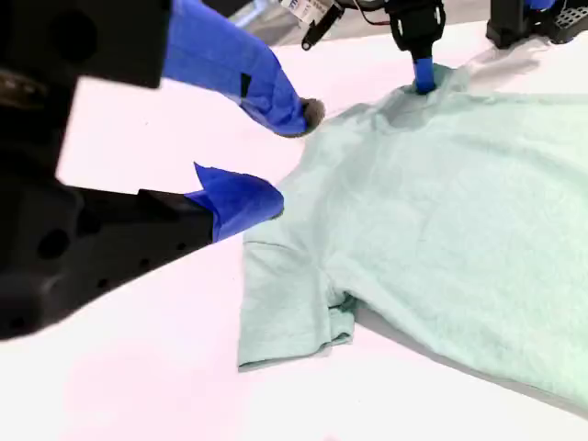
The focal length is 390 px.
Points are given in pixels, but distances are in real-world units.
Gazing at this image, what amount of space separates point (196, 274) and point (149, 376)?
6.8 centimetres

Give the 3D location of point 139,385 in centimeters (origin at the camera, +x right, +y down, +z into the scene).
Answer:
(-9.5, 10.4, 22.0)

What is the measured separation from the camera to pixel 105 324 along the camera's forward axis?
25.9cm

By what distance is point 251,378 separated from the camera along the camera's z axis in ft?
0.65

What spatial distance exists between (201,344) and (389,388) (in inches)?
4.23

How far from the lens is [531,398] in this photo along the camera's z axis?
0.15 meters

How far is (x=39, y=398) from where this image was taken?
0.24 m

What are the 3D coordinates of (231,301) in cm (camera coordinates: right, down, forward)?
(-4.9, 5.8, 23.4)

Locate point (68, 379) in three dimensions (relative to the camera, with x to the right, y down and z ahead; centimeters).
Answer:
(-14.5, 10.9, 24.0)

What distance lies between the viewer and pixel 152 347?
23.3 centimetres

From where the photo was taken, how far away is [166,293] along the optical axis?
258 millimetres

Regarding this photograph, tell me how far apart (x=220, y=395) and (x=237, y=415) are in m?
0.01

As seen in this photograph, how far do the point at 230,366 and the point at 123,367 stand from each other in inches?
2.78

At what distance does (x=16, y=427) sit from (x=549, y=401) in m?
0.27

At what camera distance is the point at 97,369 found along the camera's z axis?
0.24m

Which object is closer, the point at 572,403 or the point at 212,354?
the point at 572,403

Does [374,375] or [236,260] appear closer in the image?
[374,375]

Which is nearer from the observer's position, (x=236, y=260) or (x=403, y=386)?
(x=403, y=386)

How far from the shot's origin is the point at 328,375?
186 millimetres

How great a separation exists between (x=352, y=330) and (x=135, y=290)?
0.518 feet

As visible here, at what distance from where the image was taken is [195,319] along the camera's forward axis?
0.773 ft
